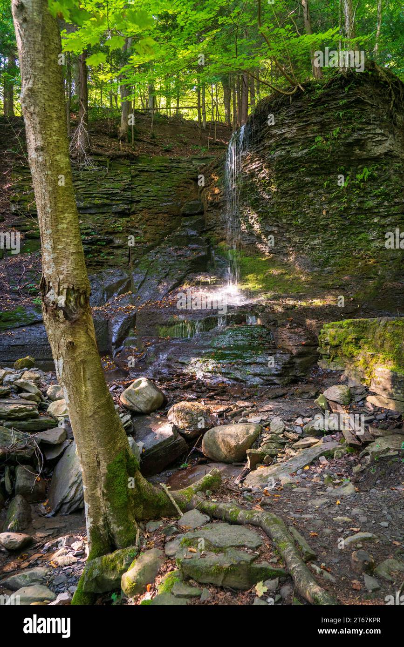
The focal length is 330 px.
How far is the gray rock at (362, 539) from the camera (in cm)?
242.8
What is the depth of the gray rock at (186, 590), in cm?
213.5
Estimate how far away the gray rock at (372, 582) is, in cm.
200.8
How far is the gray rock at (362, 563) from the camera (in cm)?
215.2
